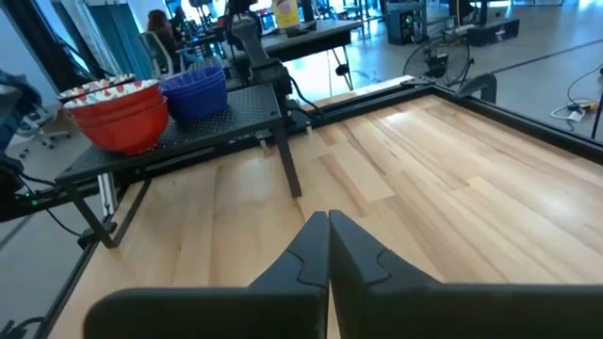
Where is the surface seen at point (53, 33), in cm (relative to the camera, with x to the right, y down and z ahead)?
(-42.3, -24.0, 52.7)

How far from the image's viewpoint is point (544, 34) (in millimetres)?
3355

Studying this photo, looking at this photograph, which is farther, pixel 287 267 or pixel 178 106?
pixel 178 106

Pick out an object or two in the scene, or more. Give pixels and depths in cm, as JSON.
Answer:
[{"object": "bowl stacks", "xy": [196, 94], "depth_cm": 47.2}]

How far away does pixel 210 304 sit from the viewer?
0.04m

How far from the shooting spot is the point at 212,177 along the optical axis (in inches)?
24.28

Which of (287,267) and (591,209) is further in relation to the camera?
(591,209)

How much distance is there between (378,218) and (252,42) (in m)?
0.45

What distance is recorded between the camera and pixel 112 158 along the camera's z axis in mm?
434

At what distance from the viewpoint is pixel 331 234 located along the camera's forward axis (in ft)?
0.28

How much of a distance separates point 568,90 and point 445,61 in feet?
2.80

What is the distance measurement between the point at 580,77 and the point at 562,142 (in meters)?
2.63

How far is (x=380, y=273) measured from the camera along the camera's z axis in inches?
2.52

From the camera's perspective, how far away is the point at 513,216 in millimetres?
357

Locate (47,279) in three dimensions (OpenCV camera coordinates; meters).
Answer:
(-1.501, 0.642, 1.827)

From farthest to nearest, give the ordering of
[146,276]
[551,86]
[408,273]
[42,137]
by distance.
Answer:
[42,137]
[551,86]
[146,276]
[408,273]

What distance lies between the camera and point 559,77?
238.8 cm

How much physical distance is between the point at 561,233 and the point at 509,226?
0.05 m
